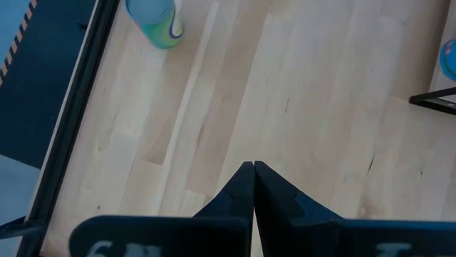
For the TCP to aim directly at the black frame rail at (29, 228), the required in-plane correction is 304 mm left and 193 mm down.
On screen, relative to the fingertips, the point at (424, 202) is lower.
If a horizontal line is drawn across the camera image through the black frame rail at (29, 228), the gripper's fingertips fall above it.
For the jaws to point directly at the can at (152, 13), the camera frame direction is up.
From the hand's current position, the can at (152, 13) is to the left.
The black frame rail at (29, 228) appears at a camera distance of 334 mm.
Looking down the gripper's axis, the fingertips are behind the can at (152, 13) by 239 mm.
